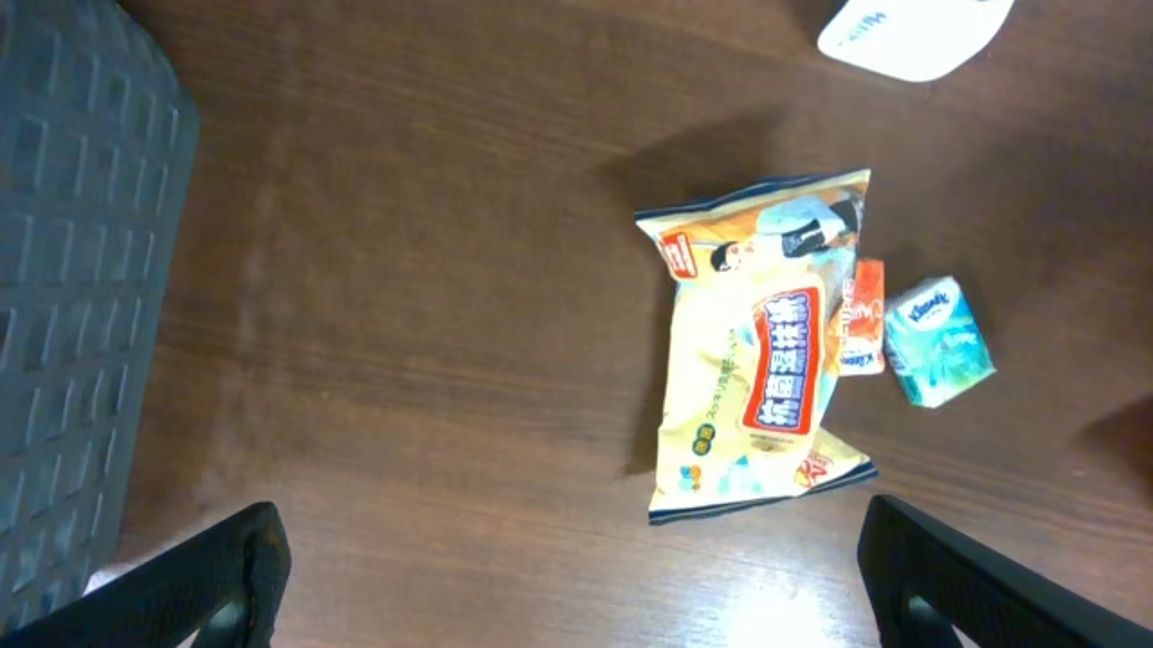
Input: Which is horizontally closer to the left edge of the image, the packet located at [759, 245] or the green-and-white Kleenex tissue pack?
Output: the packet
Input: Suppose this photo were printed on window glass so it reads correctly from indoors. Seen from indoors, is the green-and-white Kleenex tissue pack to the left or right of the packet located at [759, 245]?
Output: right
